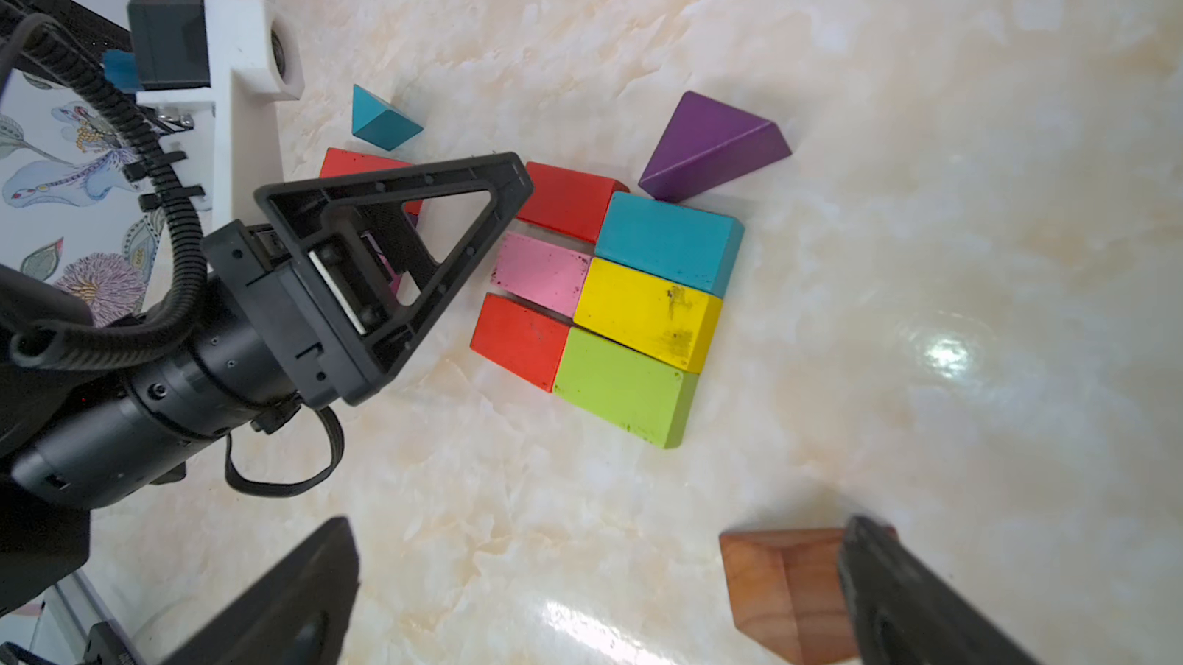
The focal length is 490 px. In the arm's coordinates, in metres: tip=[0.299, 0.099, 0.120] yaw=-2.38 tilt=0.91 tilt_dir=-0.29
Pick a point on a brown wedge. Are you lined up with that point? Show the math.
Brown wedge: pixel (786, 596)
Going straight down, the gripper lands at: (758, 493)
Gap right in the image ≈ 0.014 m
Gap up in the image ≈ -0.023 m
Image right, in the arm's axes = (cos(yaw), sin(yaw)) = (cos(-2.38), sin(-2.38)) = (-0.724, -0.690)
Image up, in the arm's axes = (-sin(yaw), cos(yaw)) = (0.690, -0.724)
Move = gap right × image right + gap up × image up = 0.014 × (-0.724, -0.690) + (-0.023) × (0.690, -0.724) = (-0.026, 0.007) m
New position = tip + move = (0.299, 0.099) + (-0.026, 0.007) = (0.273, 0.106) m
Distance to move = √((-0.026)² + 0.007²) = 0.027 m
Lined up (within 0.02 m)? 0.027 ≥ 0.02, so no
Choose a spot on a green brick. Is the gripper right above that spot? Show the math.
Green brick: pixel (624, 386)
Going straight down, the gripper lands at: (758, 493)
Gap right in the image ≈ -0.048 m
Gap up in the image ≈ 0.038 m
Image right, in the arm's axes = (cos(yaw), sin(yaw)) = (cos(-2.38), sin(-2.38)) = (-0.724, -0.690)
Image up, in the arm's axes = (-sin(yaw), cos(yaw)) = (0.690, -0.724)
Move = gap right × image right + gap up × image up = -0.048 × (-0.724, -0.690) + 0.038 × (0.690, -0.724) = (0.061, 0.006) m
New position = tip + move = (0.299, 0.099) + (0.061, 0.006) = (0.360, 0.105) m
Distance to move = √(0.061² + 0.006²) = 0.061 m
Lined up (within 0.02 m)? 0.061 ≥ 0.02, so no
